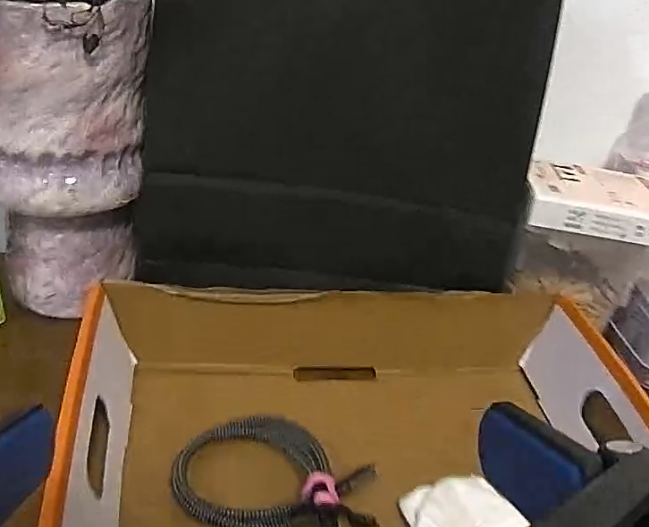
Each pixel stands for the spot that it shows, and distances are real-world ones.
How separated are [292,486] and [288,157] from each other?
0.204 m

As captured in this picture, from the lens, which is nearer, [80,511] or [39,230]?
[80,511]

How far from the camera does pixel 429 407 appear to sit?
1.471ft

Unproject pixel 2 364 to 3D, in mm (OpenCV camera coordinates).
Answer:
(-223, 72, 423)

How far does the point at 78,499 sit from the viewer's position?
0.275 metres

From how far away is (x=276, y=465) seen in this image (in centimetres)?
38.1

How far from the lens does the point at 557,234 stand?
438 millimetres

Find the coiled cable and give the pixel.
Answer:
[262, 475]

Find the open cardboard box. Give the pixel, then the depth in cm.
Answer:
(324,355), 45.9 cm

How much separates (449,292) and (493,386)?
0.085 meters

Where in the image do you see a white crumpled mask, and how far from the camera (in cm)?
[458,520], 34.6 cm

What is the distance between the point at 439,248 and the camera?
45.0 cm

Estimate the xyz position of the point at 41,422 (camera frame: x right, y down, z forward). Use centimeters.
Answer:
(-5.8, 3.4, 12.8)

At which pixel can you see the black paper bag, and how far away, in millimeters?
[351,78], 401 millimeters

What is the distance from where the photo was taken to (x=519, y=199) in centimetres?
43.1

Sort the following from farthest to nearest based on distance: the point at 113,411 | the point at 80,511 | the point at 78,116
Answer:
the point at 78,116, the point at 113,411, the point at 80,511

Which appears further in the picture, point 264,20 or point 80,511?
point 264,20

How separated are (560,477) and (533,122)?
1.097 ft

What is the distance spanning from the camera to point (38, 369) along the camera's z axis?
426 millimetres

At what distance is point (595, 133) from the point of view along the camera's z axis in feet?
1.757

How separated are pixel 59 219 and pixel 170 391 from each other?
0.144 meters
